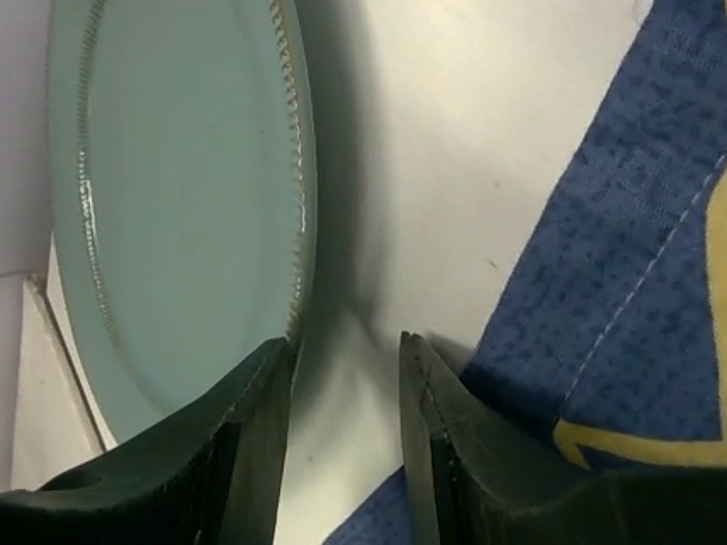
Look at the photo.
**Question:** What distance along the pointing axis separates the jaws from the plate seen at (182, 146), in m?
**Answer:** Roughly 0.086 m.

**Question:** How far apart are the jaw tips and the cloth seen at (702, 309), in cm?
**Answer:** Roughly 7.8 cm.

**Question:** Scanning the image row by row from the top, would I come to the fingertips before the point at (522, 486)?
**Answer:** Yes.

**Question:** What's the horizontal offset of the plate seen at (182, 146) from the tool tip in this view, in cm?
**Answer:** Left: 5.4 cm.

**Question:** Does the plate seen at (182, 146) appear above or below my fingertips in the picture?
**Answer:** Above.

